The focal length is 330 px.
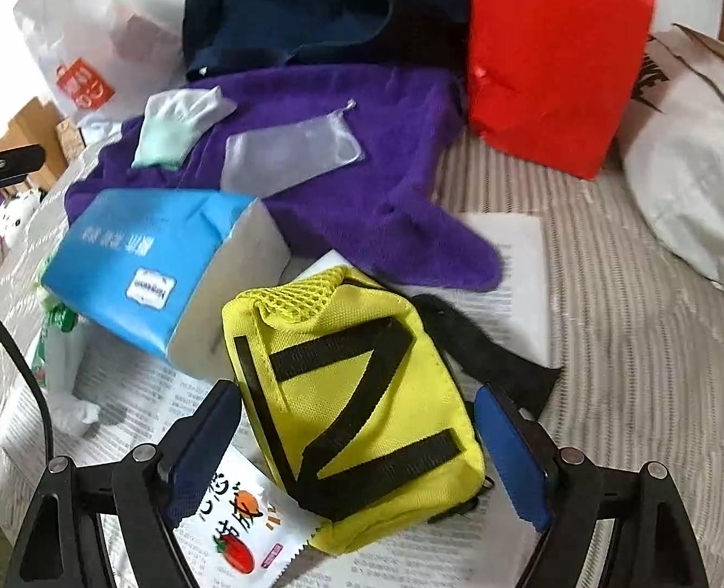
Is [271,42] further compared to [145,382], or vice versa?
[271,42]

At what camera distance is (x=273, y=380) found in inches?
4.36

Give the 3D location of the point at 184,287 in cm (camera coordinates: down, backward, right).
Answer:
(-0.3, -12.2, -7.2)

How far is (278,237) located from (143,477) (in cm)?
14.0

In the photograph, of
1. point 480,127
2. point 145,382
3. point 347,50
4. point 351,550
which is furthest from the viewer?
point 347,50

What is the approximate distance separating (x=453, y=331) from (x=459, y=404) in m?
0.05

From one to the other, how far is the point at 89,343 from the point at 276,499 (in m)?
0.19

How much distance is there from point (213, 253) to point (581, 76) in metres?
0.24

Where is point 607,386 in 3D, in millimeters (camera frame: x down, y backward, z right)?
(48, -135, 128)

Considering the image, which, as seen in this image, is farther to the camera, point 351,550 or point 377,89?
point 377,89

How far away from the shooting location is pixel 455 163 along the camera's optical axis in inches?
9.01

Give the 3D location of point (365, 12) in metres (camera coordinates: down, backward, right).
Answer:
(-0.296, -0.257, 0.005)

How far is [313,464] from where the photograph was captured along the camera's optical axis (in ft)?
0.34

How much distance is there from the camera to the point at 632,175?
0.19 meters

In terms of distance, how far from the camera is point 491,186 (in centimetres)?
21.5

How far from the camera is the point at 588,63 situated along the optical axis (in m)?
0.14

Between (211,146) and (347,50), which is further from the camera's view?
(211,146)

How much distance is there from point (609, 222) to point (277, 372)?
0.24m

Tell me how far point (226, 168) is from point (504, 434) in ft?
0.85

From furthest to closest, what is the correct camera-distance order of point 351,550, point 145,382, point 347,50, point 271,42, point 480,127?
point 271,42
point 347,50
point 480,127
point 145,382
point 351,550

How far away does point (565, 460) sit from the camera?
6.5 cm

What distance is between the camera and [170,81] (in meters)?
0.36

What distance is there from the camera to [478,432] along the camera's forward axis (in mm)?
109
